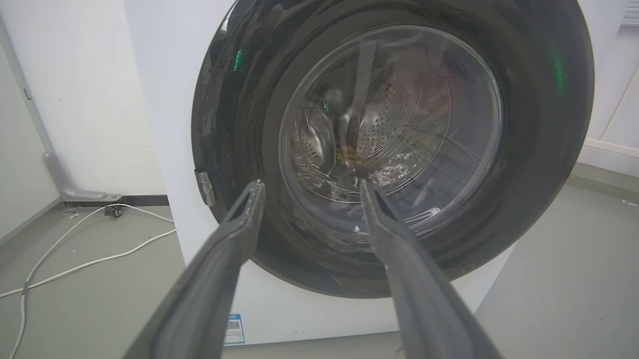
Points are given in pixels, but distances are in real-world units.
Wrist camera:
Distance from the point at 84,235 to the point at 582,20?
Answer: approximately 53.0 inches
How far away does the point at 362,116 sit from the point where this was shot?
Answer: approximately 14.5 inches
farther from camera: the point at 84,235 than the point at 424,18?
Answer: yes
